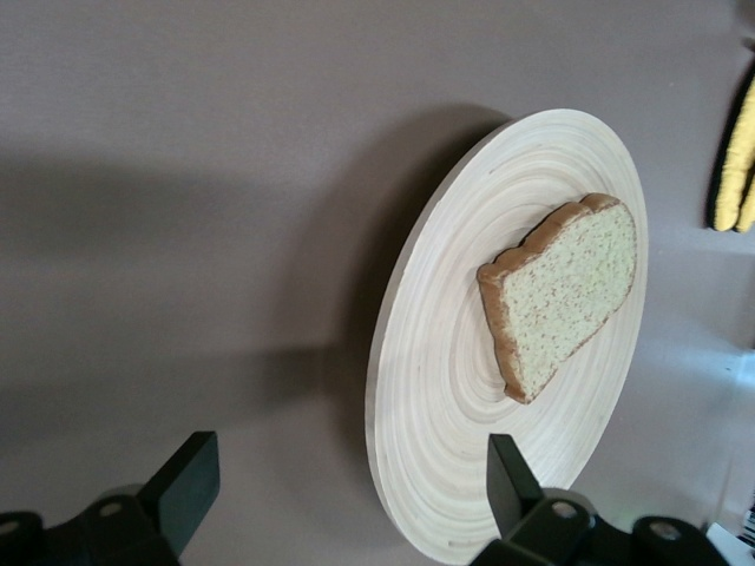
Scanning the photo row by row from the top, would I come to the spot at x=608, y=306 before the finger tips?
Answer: Yes.
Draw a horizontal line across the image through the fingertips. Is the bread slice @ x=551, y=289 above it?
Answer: Yes.
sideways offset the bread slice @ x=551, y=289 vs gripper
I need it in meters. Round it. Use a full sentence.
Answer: The lateral move that lines the hand up with the bread slice @ x=551, y=289 is 0.13m right.
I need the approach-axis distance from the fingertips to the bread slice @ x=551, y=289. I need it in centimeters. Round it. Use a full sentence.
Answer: The forward distance from the fingertips along the tool axis to the bread slice @ x=551, y=289 is 15cm.
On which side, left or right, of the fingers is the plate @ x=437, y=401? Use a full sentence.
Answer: To reach the plate @ x=437, y=401, the hand has to go right.
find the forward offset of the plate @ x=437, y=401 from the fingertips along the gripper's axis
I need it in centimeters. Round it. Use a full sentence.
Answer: The remaining forward travel before the fingers are even with the plate @ x=437, y=401 is 12cm.
